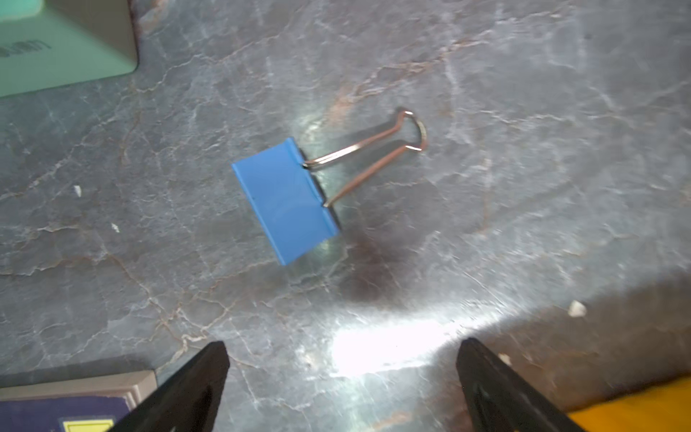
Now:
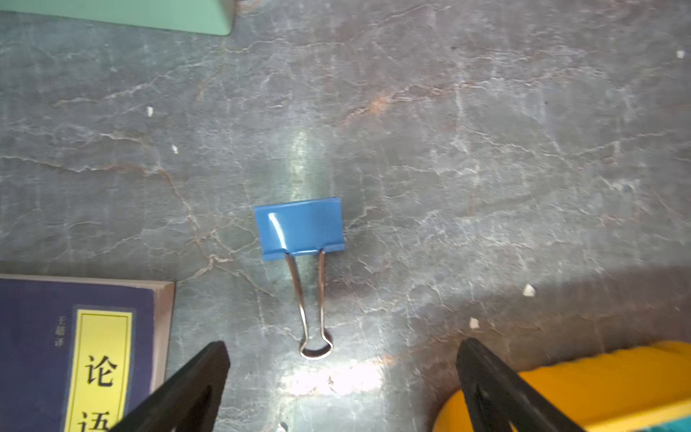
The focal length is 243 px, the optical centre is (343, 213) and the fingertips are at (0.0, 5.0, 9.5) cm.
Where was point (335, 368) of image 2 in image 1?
out of view
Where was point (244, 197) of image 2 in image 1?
[202, 266]
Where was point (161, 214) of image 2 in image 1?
[121, 303]
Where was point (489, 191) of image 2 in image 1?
[509, 190]
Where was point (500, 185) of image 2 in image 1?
[524, 178]
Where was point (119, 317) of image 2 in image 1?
[101, 425]
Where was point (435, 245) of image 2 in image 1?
[441, 276]
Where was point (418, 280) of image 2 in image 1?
[425, 322]
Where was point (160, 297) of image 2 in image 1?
[135, 399]
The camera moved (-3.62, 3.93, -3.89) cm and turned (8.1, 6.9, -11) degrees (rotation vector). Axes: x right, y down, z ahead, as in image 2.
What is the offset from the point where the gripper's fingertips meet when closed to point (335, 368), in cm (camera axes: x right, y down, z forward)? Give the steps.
In image 1: out of view, so can't triangulate
Depth ≈ 16.1 cm
Right of the camera ≈ -0.5 cm
Down from the camera ≈ 9.6 cm
Offset = (right, down, depth) - fingertips = (-0.5, 9.6, 16.1) - (0.0, 5.0, 9.5) = (-0.5, 4.6, 6.6) cm
If I closed now, would that point be between the fingertips? no
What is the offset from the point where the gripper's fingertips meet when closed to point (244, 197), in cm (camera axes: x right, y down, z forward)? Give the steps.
In image 1: (202, 266)
Lens distortion: small
Corrected for the turn = (202, 266) rotated by (-8.1, -6.9, 11) degrees = (141, 275)
Shift in x = 141 - 244 = -103 px
Pixels from centre = 141 - 343 = -202 px
Depth = (focal length · move right - pixels from centre · move ahead) / shift = (243 · (-3.62) - (-202) · (-3.89)) / (-103) = (-879.66 - 785.78) / (-103) = -1665.44 / (-103) = 16.2 cm
Right of the camera = (x - centre x) · depth / focal length = (244 - 343) · 16.2 / 243 = -6.6 cm
Down from the camera = (y - centre y) · depth / focal length = (197 - 213) · 16.2 / 243 = -1.1 cm
Offset = (right, down, depth) - fingertips = (-6.6, -1.1, 16.2) - (0.0, 5.0, 9.5) = (-6.6, -6.1, 6.7) cm
If I closed now, would that point be between the fingertips? no
